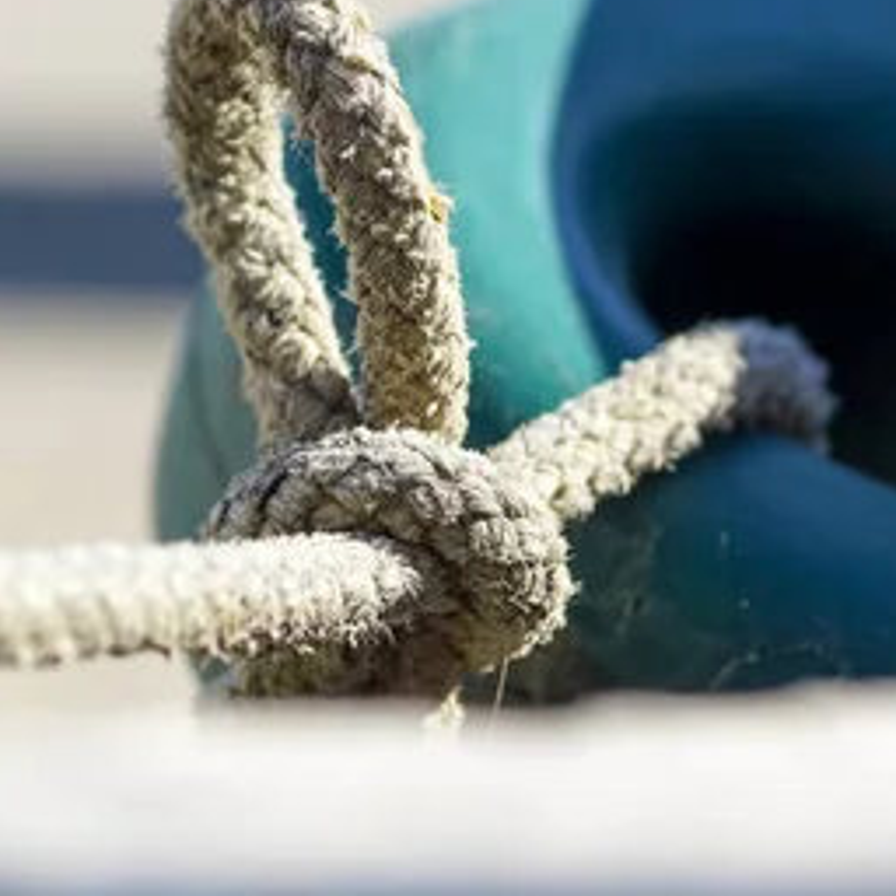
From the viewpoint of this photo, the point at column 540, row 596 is 53.3 cm away.
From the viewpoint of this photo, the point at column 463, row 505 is 52.6 cm away.
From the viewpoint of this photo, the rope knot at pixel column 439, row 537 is 52.5 cm away.
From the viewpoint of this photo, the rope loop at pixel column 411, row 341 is 54.6 cm away.
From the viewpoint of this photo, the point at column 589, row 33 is 67.1 cm away.
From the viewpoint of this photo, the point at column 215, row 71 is 56.2 cm away.
